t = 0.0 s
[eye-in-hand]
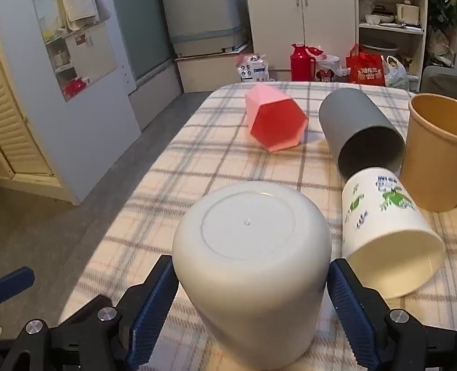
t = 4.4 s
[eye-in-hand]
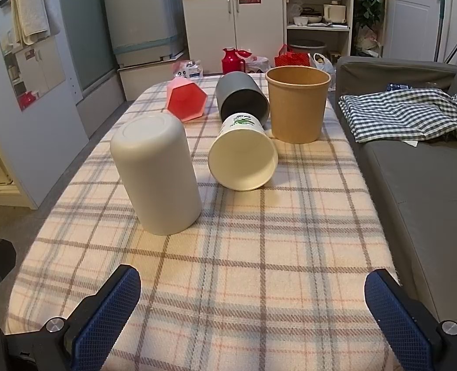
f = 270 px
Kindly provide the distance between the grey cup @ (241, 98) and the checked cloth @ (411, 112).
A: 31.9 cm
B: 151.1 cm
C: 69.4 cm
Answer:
C: 69.4 cm
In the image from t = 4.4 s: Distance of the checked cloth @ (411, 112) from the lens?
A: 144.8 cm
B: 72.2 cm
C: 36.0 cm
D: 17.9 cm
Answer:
B: 72.2 cm
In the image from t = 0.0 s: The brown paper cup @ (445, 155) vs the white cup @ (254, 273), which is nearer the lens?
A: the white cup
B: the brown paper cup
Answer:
A: the white cup
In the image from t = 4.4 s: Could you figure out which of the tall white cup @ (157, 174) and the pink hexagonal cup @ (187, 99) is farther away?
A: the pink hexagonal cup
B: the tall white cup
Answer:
A: the pink hexagonal cup
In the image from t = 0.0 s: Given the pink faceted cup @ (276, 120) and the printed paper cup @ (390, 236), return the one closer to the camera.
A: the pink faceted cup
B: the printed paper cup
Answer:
B: the printed paper cup
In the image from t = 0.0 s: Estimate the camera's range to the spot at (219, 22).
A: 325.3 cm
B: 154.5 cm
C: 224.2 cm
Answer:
B: 154.5 cm
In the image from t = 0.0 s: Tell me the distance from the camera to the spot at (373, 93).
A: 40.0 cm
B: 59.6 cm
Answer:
A: 40.0 cm
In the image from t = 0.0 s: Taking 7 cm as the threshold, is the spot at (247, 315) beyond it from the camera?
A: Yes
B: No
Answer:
A: Yes
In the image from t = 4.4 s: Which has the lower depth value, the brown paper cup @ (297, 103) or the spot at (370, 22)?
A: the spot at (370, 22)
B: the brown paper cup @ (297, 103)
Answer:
B: the brown paper cup @ (297, 103)
